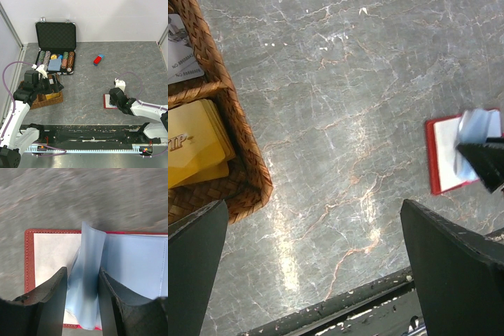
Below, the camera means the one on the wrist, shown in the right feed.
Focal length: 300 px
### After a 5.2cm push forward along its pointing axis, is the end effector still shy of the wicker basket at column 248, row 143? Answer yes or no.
yes

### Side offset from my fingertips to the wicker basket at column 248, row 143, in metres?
left by 0.050

